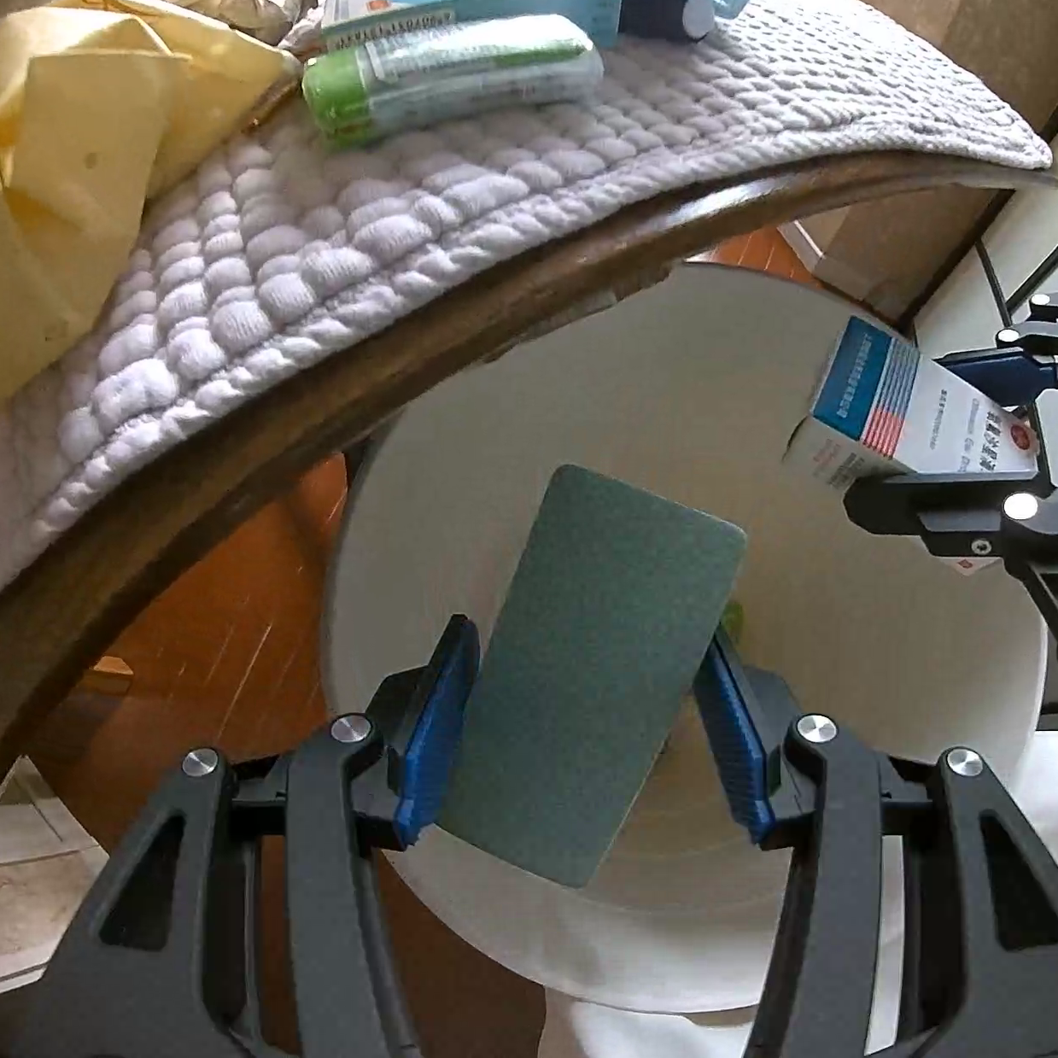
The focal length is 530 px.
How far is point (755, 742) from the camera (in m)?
0.07
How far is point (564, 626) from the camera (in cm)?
9.3
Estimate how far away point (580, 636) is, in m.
0.09
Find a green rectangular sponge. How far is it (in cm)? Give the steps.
Pixel: (624, 578)
Endpoints: (490, 643), (675, 715)
Size in pixels = √((675 - 490)² + (715 - 643)²) = 199 px
Actual size ≈ 3.6 cm
Distance from the camera = focal length · actual size / size in pixels = 530 · 3.6 / 199 = 9.6 cm
